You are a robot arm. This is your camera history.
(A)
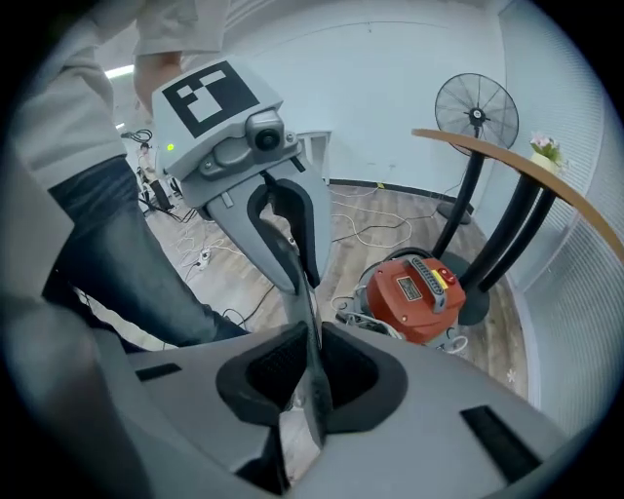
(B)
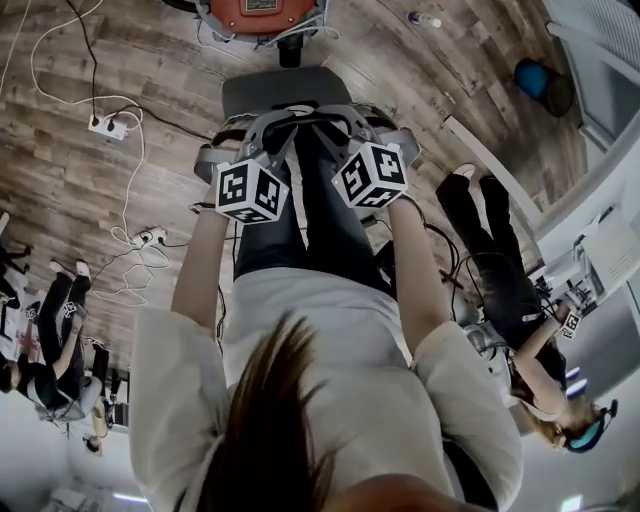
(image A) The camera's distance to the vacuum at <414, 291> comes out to 29 cm.
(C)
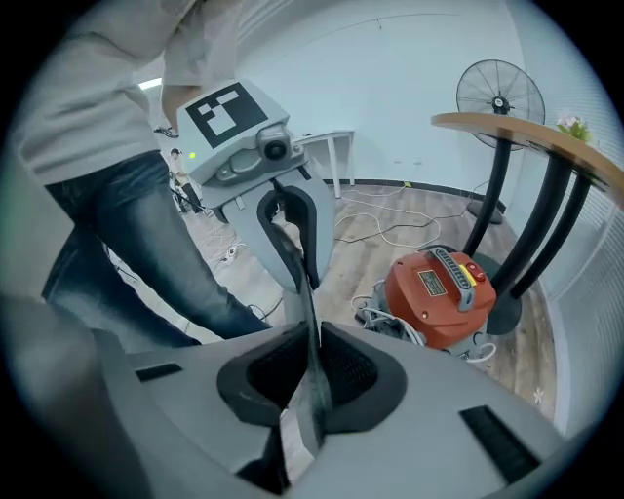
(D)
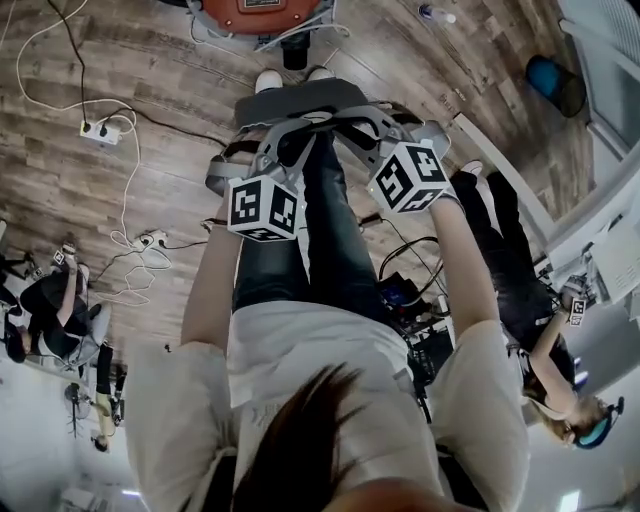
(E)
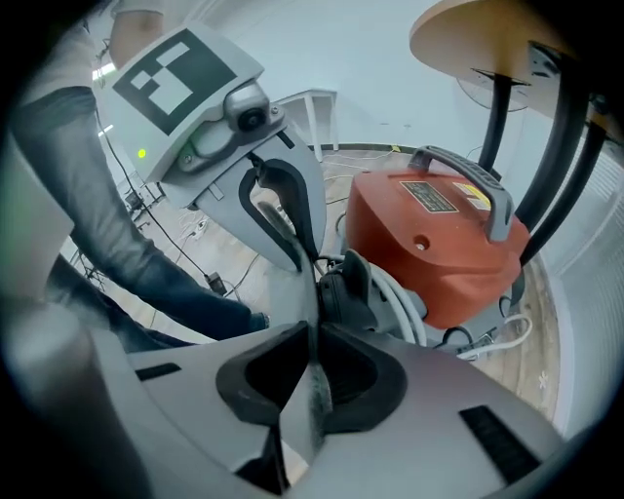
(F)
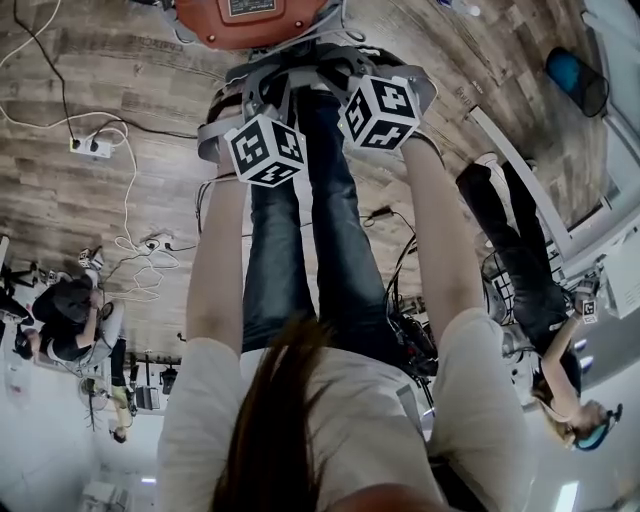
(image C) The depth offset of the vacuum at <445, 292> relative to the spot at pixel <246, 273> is -83 cm.
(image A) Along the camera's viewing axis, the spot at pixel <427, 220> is 123 cm out.
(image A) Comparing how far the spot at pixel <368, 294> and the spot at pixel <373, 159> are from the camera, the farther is the spot at pixel <373, 159>.
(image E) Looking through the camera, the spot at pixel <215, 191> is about 9 cm away.
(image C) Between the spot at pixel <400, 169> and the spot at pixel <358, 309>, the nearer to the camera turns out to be the spot at pixel <358, 309>.
